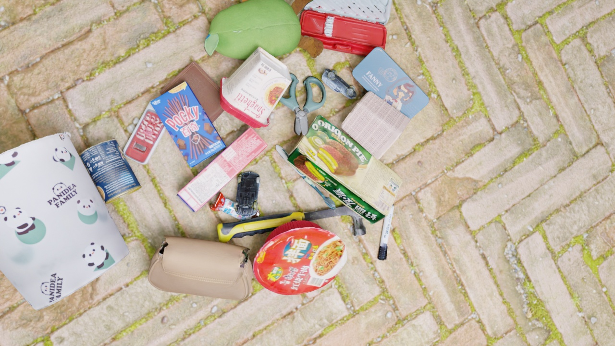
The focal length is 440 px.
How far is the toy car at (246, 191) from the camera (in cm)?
93.1
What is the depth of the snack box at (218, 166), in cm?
92.7
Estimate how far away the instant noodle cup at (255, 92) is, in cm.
88.9
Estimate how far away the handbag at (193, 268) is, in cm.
87.9
